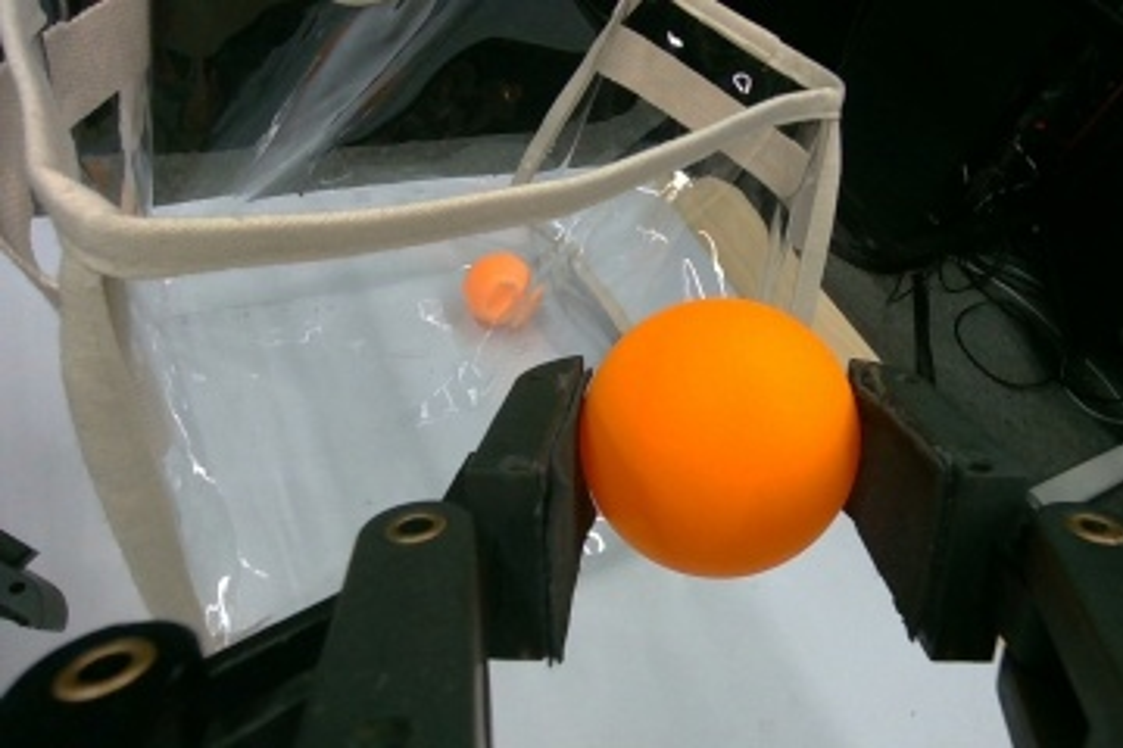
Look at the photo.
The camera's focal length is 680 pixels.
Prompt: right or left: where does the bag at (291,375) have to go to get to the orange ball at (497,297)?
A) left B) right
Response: B)

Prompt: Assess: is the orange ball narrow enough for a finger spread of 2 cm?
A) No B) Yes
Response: A)

